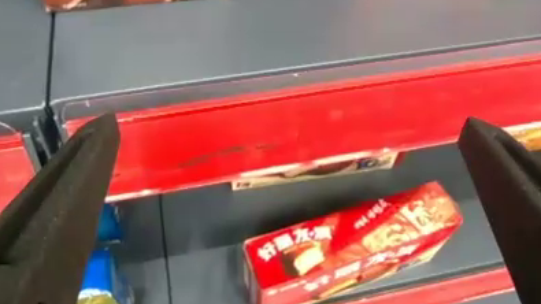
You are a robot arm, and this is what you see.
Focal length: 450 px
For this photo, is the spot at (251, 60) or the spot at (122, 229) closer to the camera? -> the spot at (251, 60)
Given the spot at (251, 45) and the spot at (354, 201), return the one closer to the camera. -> the spot at (251, 45)
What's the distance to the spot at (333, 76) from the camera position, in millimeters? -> 198mm
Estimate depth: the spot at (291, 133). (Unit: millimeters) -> 203mm
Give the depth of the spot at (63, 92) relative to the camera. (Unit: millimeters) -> 187mm
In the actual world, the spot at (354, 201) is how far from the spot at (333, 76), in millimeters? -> 434mm
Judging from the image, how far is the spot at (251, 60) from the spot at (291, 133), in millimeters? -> 37mm
